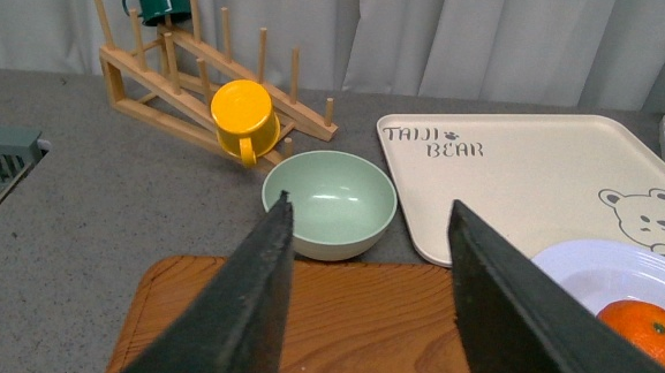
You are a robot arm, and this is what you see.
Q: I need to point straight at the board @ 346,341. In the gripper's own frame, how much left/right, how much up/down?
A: You'd move 10 mm to the right and 272 mm down.
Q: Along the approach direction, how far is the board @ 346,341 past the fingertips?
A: Around 160 mm to go.
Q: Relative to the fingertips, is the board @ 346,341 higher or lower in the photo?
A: The board @ 346,341 is lower in the photo.
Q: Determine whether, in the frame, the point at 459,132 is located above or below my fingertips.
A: The point at 459,132 appears above the fingertips in the frame.
